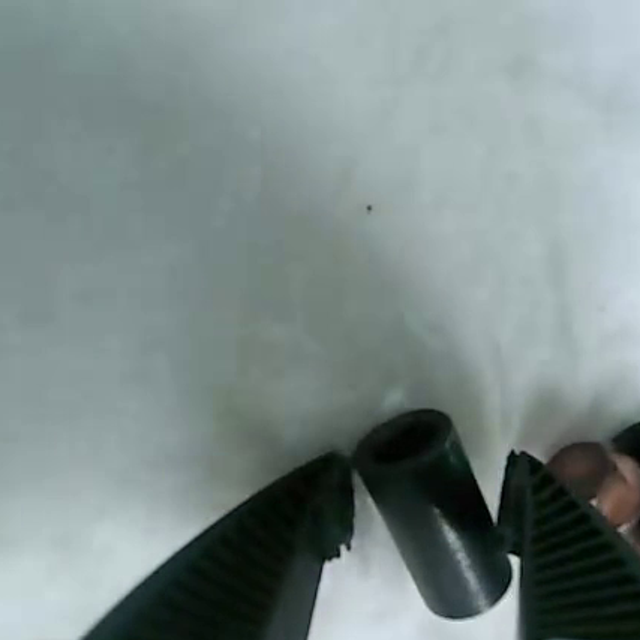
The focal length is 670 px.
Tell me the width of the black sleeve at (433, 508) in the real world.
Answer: about 0.019 m
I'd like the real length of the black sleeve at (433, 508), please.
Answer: about 0.040 m
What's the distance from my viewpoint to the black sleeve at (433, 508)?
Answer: about 0.122 m
